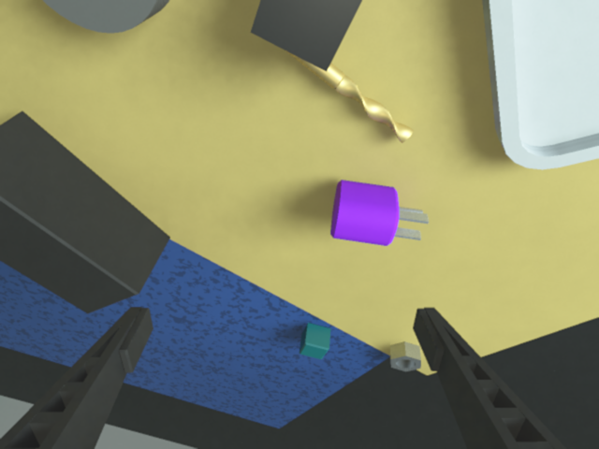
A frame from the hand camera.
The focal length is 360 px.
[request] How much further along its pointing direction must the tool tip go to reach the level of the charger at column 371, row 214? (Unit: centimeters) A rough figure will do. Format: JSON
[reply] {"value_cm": 7}
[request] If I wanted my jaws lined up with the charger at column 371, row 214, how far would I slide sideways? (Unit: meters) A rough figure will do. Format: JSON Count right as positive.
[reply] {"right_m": 0.04}
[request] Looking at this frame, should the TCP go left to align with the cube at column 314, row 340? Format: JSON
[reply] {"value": false}
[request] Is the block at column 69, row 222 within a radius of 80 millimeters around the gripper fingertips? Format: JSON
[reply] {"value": false}
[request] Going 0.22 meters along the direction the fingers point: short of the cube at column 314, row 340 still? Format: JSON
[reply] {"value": false}
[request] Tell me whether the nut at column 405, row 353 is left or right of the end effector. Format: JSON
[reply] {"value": "right"}
